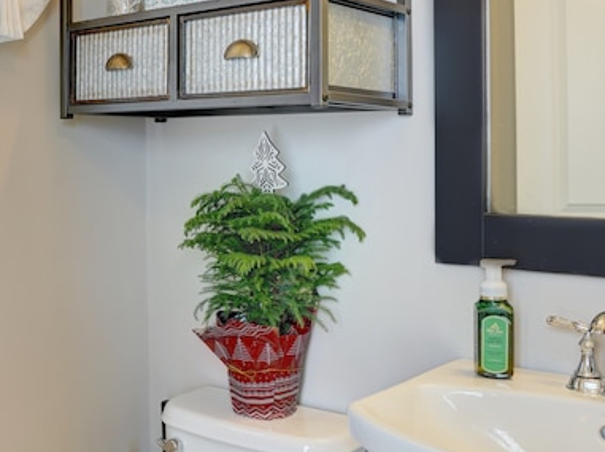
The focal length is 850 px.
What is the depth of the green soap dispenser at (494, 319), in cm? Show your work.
Opposite edges: (494, 259), (494, 379)
True span: about 19.4 cm
Span in pixels = 379 - 259 = 120 px
Depth = focal length * true span / span in pixels = 850 * 19.4 / 120 = 137.4 cm
